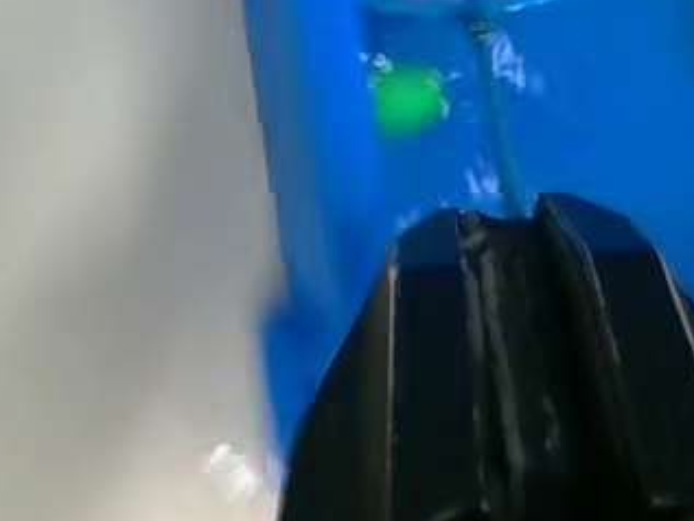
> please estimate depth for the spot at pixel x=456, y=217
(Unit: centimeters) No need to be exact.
8 centimeters
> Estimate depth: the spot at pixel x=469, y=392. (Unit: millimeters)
62 millimeters
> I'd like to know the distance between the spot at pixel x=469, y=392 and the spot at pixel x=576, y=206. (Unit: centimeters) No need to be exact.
3 centimeters
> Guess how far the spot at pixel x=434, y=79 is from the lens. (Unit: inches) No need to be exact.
8 inches
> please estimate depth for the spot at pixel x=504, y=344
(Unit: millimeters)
69 millimeters
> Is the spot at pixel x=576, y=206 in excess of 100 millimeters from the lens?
no
